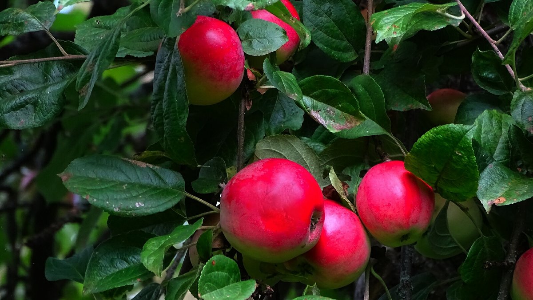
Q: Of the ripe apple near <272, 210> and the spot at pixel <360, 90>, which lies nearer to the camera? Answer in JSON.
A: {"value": "ripe apple near <272, 210>"}
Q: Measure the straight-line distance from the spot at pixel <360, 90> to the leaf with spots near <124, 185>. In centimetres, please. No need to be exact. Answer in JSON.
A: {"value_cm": 18}
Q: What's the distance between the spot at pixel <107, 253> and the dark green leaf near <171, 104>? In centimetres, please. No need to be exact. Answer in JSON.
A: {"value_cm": 12}
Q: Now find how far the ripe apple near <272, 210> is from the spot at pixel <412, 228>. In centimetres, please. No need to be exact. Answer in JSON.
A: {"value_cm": 10}
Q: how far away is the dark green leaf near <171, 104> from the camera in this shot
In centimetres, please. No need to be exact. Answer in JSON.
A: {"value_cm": 52}
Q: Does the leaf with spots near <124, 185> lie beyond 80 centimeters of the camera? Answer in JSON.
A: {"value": false}
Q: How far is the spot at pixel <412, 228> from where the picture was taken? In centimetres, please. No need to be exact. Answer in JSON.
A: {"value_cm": 53}
